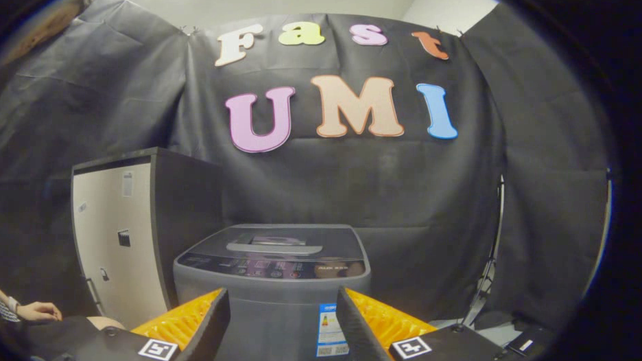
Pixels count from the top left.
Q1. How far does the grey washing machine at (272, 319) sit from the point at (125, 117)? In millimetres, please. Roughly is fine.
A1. 927 mm

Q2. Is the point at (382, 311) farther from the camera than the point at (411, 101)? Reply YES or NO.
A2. NO

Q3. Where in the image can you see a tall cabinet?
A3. (132, 243)

